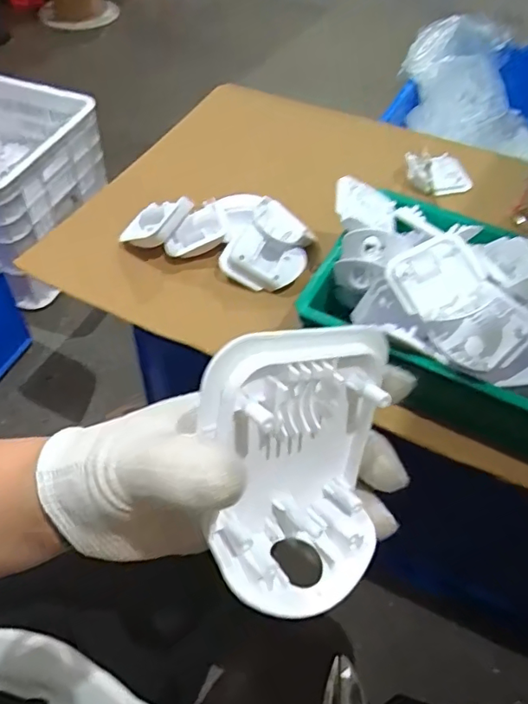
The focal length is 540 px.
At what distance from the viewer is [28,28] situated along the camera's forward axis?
1866 mm

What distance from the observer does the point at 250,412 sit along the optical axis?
0.19 m

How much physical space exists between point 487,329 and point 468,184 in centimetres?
36.8

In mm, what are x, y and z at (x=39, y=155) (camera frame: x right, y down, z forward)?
(-424, -372, 1010)

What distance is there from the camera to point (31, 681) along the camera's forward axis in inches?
14.51

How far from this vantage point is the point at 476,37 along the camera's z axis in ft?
3.71

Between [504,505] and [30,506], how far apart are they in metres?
0.67

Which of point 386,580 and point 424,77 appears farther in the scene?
point 424,77

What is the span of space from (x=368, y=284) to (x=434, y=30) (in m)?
0.78

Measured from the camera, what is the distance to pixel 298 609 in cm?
20.4

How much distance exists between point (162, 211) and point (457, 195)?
1.446 ft

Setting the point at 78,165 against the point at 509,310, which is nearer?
the point at 509,310

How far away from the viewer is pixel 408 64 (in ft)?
3.49

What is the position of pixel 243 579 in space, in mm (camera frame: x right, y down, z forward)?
(-8, 85, 200)

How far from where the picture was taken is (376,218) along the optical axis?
26.79 inches

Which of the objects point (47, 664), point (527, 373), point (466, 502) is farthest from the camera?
point (466, 502)

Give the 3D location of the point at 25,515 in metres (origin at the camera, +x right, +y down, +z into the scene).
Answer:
(-0.110, 0.075, 0.246)

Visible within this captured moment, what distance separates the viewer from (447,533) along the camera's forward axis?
769 mm

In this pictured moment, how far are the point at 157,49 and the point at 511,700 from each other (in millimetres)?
1999

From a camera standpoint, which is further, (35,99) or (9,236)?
(35,99)

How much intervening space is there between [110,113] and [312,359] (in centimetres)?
190.2

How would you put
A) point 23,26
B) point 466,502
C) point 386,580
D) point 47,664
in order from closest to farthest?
1. point 47,664
2. point 466,502
3. point 386,580
4. point 23,26

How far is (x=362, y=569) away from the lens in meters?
0.22
